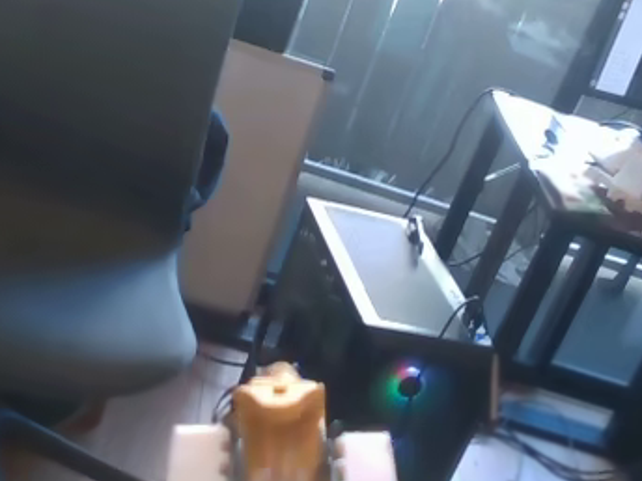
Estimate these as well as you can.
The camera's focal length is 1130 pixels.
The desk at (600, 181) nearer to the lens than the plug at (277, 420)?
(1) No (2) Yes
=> (1) No
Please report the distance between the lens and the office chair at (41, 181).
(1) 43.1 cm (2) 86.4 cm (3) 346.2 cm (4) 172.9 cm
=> (4) 172.9 cm
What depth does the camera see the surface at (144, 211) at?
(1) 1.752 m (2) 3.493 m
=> (1) 1.752 m
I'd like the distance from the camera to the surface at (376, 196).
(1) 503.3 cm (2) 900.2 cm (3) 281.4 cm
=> (3) 281.4 cm
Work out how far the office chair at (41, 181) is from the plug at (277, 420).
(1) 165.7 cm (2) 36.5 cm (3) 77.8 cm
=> (1) 165.7 cm
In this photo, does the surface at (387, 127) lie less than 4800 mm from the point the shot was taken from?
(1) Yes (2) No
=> (1) Yes
